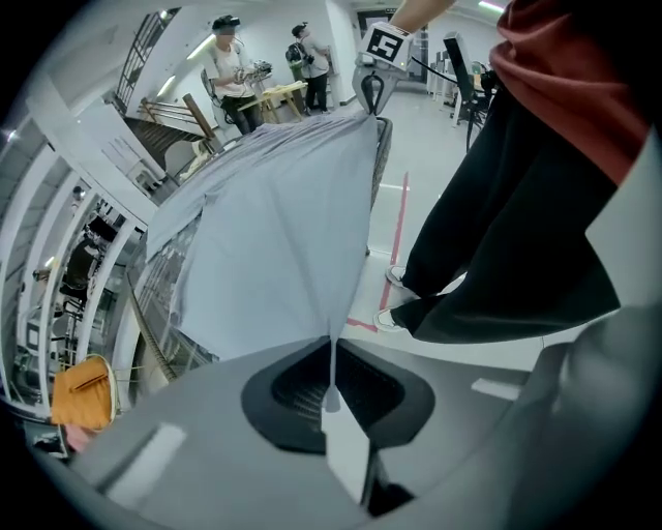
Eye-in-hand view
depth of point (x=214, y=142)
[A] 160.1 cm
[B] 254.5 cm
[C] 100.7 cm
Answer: B
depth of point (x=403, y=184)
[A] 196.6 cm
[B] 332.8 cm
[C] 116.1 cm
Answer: C
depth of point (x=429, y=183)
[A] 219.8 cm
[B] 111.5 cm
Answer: B
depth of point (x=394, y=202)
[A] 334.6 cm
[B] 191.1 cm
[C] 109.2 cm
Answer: C
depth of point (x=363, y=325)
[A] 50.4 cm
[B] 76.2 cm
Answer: B
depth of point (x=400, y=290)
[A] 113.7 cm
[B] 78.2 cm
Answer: B
